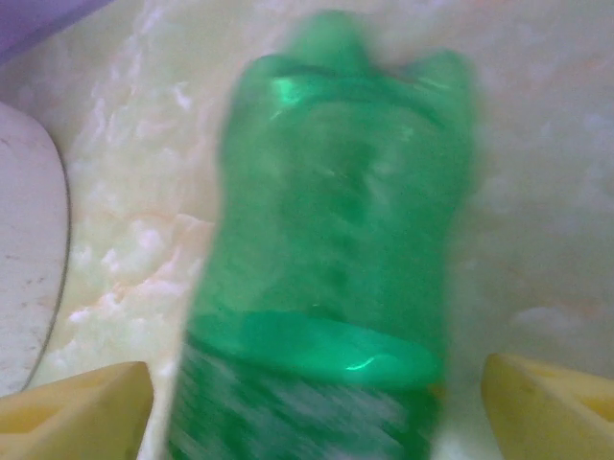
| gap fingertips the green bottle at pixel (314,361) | 2.8 cm. |
